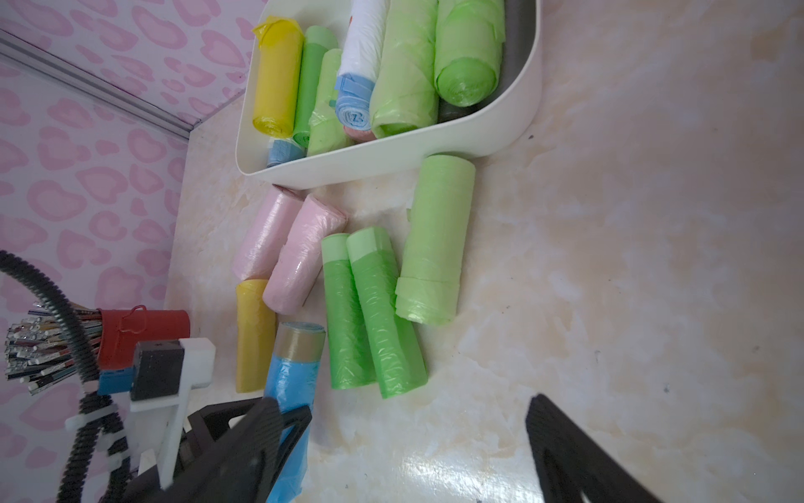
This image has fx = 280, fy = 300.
Is the pale green roll further left than the gripper is?
a: Yes
b: No
b
Give me the depth of the pale green roll.
a: 24 centimeters
b: 14 centimeters
a
